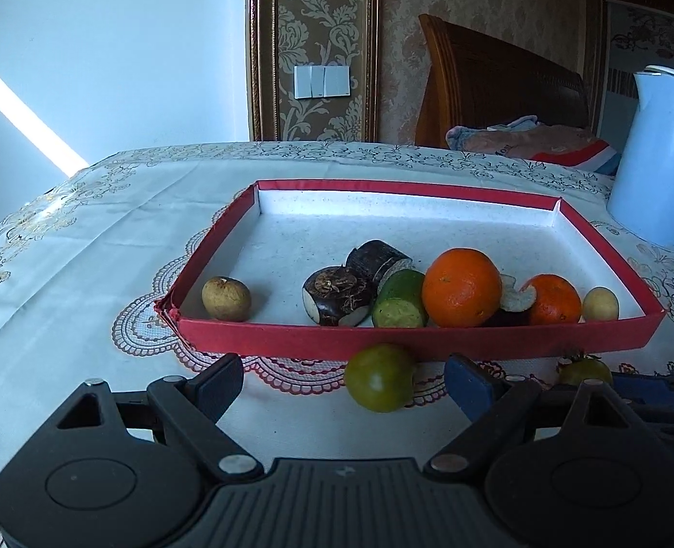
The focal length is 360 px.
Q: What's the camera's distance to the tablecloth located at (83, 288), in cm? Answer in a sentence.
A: Looking through the camera, the tablecloth located at (83, 288) is about 24.5 cm away.
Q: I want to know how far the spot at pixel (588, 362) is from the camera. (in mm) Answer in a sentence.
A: In camera coordinates, the spot at pixel (588, 362) has a depth of 150 mm.
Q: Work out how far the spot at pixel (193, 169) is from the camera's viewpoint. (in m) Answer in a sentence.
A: In this image, the depth of the spot at pixel (193, 169) is roughly 0.490 m.
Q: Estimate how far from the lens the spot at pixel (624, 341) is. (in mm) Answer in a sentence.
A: Looking through the camera, the spot at pixel (624, 341) is about 181 mm away.
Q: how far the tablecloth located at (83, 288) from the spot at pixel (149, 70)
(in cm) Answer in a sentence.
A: The real-world distance between the tablecloth located at (83, 288) and the spot at pixel (149, 70) is approximately 68.5 cm.
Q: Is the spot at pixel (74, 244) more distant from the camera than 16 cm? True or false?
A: true
